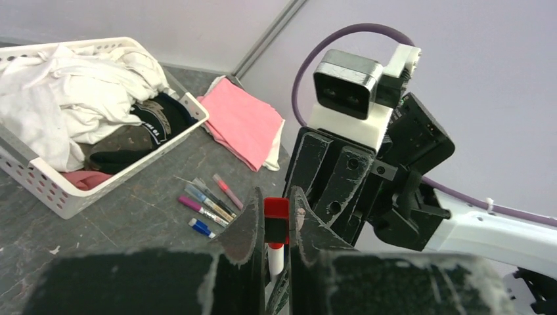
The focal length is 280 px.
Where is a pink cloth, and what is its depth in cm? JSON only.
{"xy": [244, 121], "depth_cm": 71.0}
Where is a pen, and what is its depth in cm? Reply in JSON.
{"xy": [186, 201], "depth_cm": 49.1}
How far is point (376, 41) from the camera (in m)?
0.717
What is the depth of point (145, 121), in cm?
43.4
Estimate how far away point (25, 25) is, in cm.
46.6
